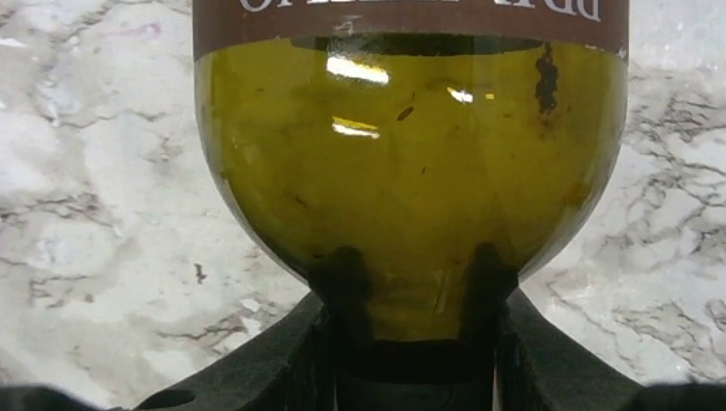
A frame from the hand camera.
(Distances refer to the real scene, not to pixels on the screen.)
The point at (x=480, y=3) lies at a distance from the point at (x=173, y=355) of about 25.7cm.
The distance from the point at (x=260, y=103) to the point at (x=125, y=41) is 21.2cm.
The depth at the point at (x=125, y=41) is 27.1cm.
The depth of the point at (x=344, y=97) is 8.0cm.
